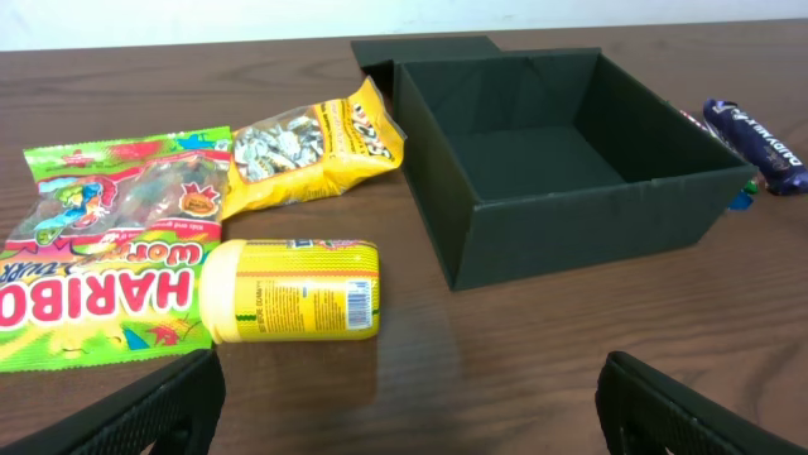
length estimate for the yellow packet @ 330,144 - 5 inches.
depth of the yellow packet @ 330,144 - 13 inches.
